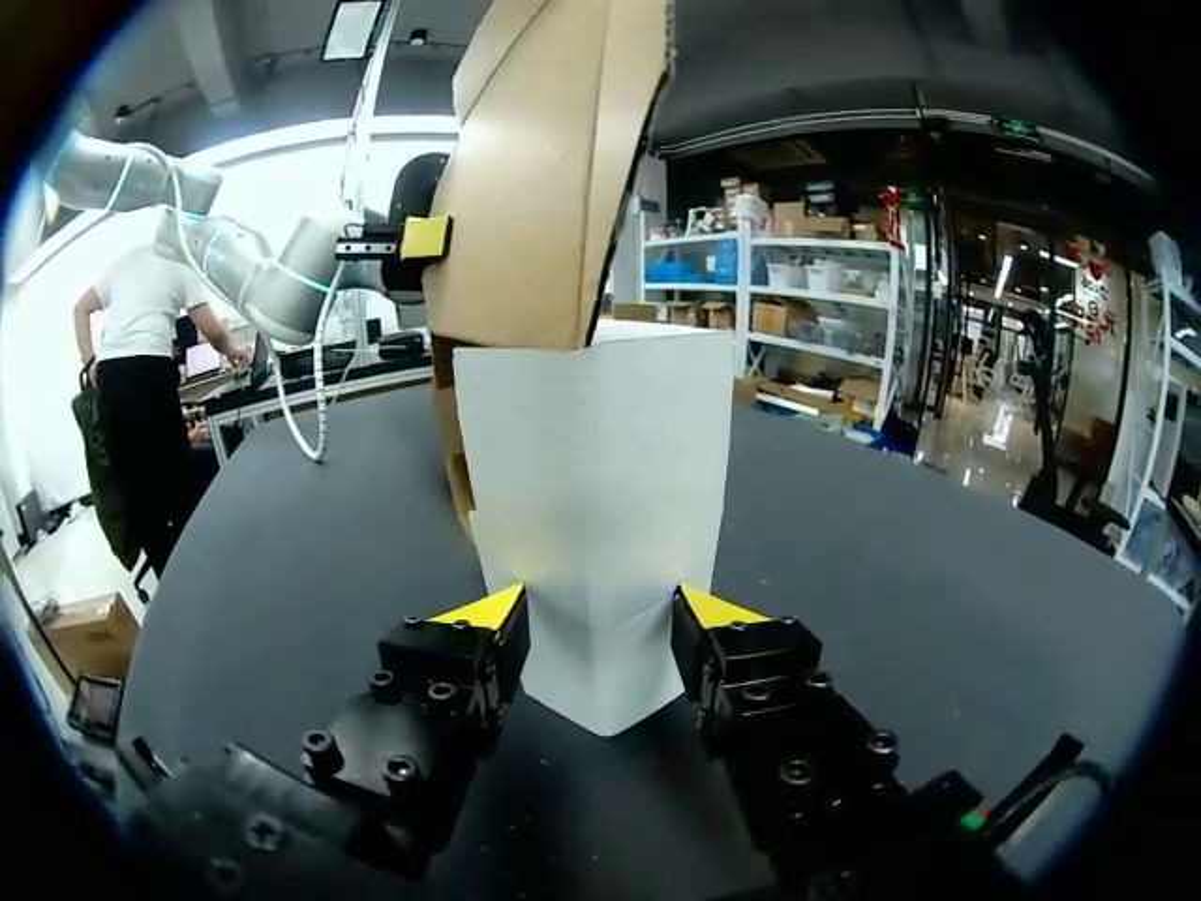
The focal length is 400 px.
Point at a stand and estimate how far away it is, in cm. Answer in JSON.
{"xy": [592, 507], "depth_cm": 8.5}
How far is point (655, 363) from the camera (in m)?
0.085
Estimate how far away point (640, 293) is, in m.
3.582
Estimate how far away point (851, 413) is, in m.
2.162
